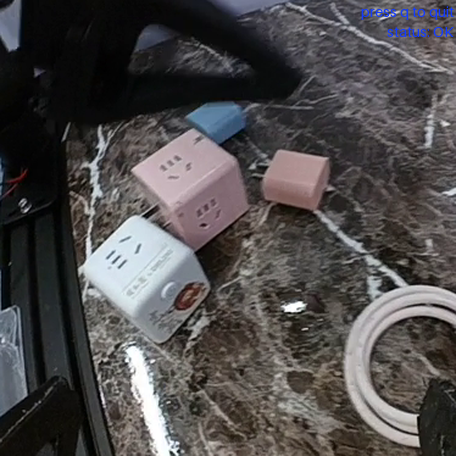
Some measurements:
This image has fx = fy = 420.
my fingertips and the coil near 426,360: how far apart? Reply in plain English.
That's about 18.6 cm.
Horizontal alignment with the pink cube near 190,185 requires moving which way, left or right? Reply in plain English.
Should be left.
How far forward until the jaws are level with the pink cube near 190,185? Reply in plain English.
Around 19.6 cm to go.
